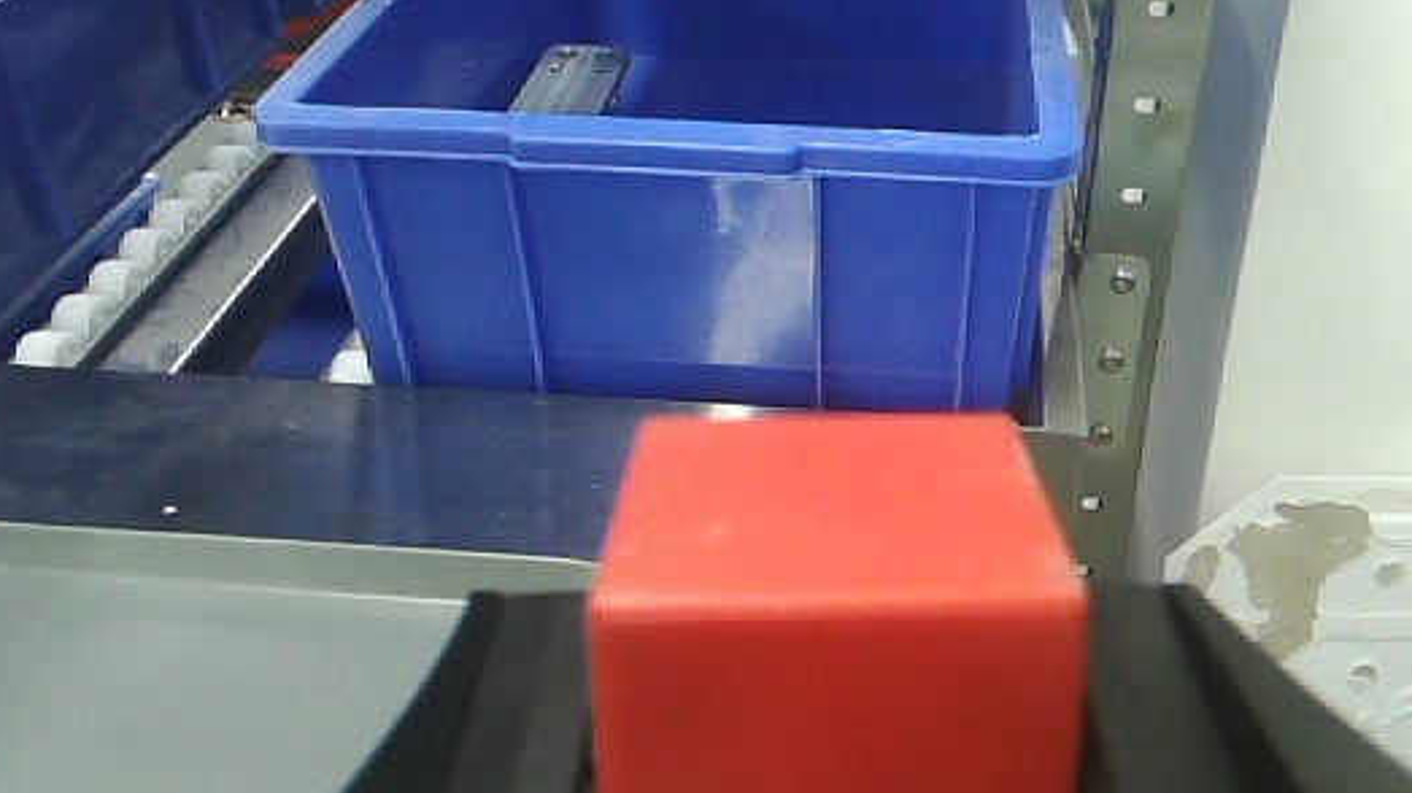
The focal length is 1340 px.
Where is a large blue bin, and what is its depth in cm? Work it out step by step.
Pixel: (803, 211)
Edge pixels: (260, 106), (1075, 123)
Size in the image = sqrt((1075 - 260)^2 + (123 - 106)^2) = 815 px
Actual size ≈ 34.4 cm
Distance from the camera = focal length * actual size / size in the image = 1340 * 34.4 / 815 = 56.6 cm
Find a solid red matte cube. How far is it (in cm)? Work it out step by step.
Pixel: (838, 605)
Edge pixels: (595, 708), (1081, 708)
Size in the image = 1081 - 595 = 486 px
Actual size ≈ 3.2 cm
Distance from the camera = focal length * actual size / size in the image = 1340 * 3.2 / 486 = 8.8 cm
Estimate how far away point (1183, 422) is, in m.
0.893
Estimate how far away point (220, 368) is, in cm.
70.4
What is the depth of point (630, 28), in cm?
101.6
